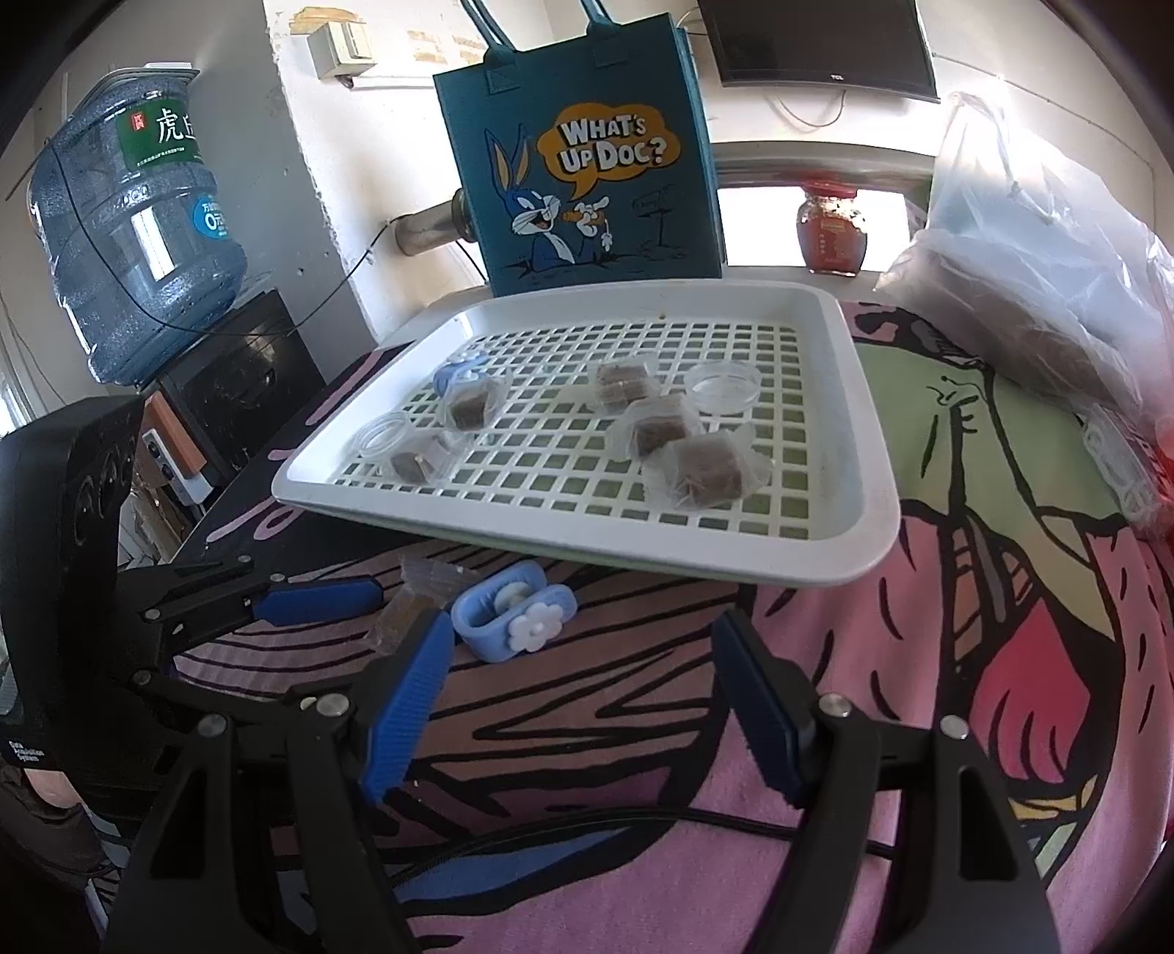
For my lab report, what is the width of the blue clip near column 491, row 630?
Roughly 40 mm.
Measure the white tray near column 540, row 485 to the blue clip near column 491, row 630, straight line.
Roughly 80 mm.
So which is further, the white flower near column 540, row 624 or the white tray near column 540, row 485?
The white tray.
